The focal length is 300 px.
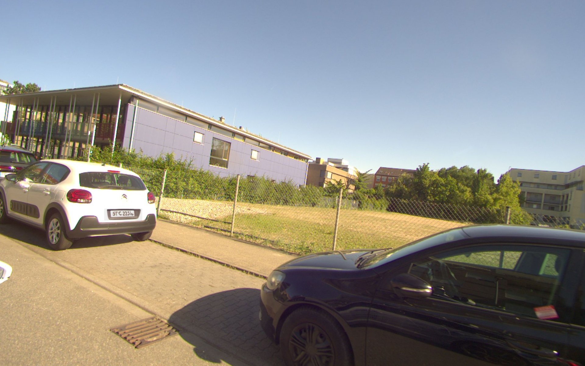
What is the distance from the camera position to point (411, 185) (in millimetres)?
59419

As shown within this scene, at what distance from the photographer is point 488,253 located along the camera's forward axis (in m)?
2.07

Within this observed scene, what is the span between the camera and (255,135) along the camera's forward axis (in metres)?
36.2

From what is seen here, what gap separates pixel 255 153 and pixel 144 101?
14.8 m

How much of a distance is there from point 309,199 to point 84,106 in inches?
961

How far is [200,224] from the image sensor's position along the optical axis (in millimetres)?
9133

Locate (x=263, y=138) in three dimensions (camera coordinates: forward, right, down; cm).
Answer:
(3816, -391, -648)

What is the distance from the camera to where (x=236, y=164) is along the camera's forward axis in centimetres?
3399

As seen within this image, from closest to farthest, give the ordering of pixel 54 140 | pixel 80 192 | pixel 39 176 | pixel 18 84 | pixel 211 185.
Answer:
pixel 80 192
pixel 39 176
pixel 211 185
pixel 54 140
pixel 18 84

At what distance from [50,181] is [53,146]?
35130mm

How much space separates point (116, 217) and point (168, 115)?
81.0ft

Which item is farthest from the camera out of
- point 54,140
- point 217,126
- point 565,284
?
point 54,140

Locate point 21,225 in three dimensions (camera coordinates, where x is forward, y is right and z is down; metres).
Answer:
(6.51, -5.90, 0.72)

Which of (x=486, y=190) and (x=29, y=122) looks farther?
(x=486, y=190)

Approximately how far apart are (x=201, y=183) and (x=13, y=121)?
1435 inches

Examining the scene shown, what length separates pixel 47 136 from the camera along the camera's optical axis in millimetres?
28468

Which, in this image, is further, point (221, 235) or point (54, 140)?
point (54, 140)

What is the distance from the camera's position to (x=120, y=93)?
22.6m

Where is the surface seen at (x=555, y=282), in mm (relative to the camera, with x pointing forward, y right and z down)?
(2686, 2339, 784)

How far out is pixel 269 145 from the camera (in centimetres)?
3868

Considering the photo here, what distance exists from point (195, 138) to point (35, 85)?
2129 inches

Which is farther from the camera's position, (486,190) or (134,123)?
(486,190)

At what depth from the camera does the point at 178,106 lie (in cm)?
2642
